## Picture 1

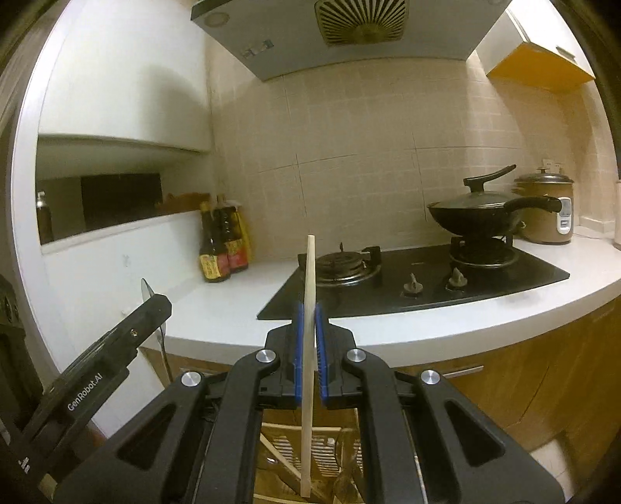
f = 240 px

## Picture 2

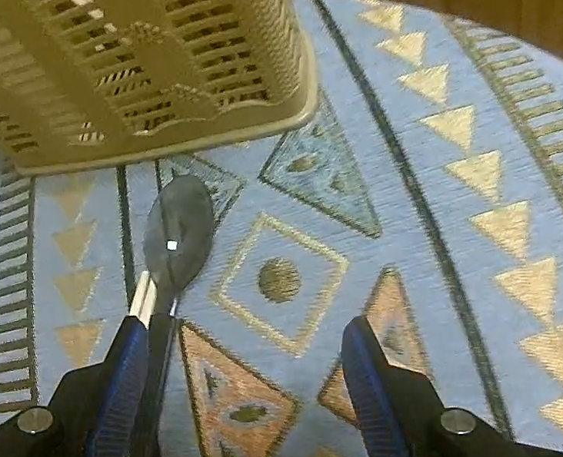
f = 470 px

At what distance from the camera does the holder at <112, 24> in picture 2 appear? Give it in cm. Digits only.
15.9
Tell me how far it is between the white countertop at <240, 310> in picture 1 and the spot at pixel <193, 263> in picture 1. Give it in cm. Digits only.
35.8
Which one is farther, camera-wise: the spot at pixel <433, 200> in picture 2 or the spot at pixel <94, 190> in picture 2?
spot at pixel <94, 190> in picture 2
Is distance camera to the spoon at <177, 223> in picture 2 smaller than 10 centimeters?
no
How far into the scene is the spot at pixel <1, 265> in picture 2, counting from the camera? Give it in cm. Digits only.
23.5
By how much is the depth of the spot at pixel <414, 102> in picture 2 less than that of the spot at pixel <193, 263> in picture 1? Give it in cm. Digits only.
54.2
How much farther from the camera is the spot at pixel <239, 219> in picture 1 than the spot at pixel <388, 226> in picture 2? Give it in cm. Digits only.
69.5
